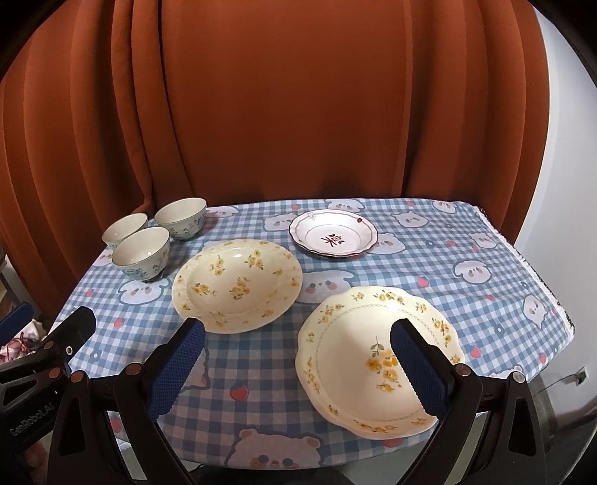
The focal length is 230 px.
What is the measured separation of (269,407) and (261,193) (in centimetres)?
53.0

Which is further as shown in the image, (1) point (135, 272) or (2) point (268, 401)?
(1) point (135, 272)

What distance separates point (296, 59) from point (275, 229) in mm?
414

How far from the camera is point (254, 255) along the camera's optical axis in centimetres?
40.4

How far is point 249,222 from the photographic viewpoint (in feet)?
1.797

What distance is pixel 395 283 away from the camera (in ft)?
1.215

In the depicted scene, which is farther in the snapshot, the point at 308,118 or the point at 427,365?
the point at 308,118

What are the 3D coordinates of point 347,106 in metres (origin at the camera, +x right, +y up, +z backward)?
(0.123, 0.364, -0.466)

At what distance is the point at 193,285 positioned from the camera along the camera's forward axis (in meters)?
0.342

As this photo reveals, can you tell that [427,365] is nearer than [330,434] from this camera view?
Yes

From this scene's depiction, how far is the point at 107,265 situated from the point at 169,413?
1.337 ft

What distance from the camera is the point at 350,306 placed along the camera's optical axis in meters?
0.309

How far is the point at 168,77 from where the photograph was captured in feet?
1.187

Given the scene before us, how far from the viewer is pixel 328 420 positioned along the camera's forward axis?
0.578 ft

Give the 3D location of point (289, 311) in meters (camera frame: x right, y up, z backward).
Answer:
(-0.010, -0.082, -0.331)

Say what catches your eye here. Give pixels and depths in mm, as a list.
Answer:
- red character (333,237): 474 mm

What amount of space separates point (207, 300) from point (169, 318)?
0.236 feet

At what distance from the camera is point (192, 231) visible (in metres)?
0.460
